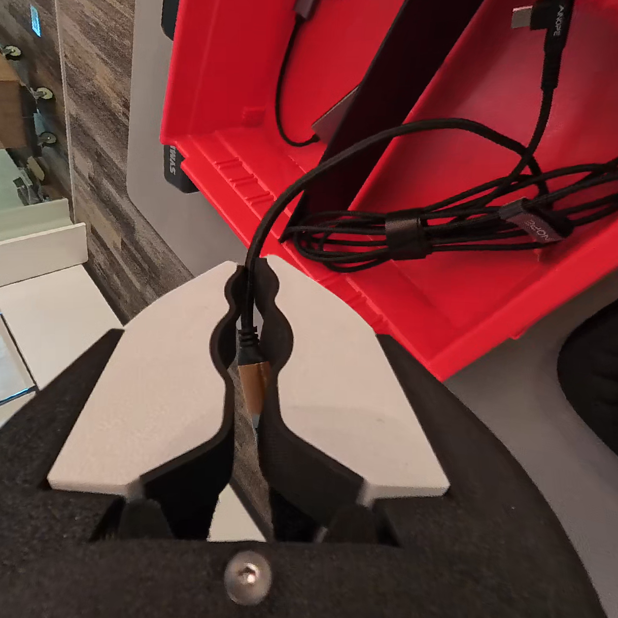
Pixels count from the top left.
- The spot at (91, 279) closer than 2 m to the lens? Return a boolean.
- False
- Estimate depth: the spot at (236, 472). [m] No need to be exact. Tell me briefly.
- The spot at (236, 472) sits about 2.5 m away.
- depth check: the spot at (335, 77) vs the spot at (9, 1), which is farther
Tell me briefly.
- The spot at (9, 1), it's more distant.
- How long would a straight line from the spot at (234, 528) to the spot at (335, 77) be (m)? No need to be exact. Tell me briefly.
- 2.6 m
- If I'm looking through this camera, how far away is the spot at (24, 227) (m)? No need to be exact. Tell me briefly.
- I'd say 2.9 m.
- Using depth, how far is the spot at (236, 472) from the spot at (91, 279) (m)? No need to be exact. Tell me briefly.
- Estimated: 2.1 m.
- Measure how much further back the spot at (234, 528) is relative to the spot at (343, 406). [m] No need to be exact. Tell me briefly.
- The spot at (234, 528) is 2.3 m farther back.
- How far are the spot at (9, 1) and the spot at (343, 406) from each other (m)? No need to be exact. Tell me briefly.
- Just about 3.9 m.
